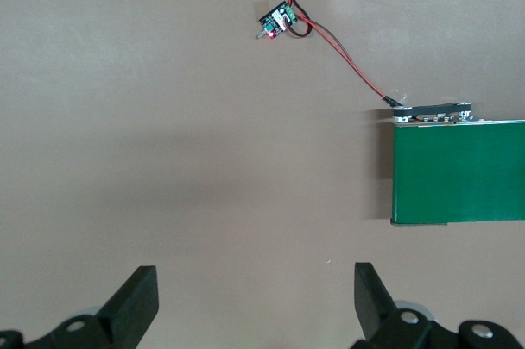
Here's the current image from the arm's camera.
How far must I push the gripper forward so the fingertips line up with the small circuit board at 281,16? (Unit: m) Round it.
0.36
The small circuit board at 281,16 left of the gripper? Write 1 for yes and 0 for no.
0
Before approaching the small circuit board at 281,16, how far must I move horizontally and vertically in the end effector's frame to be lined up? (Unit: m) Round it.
right: 0.01, up: 0.23
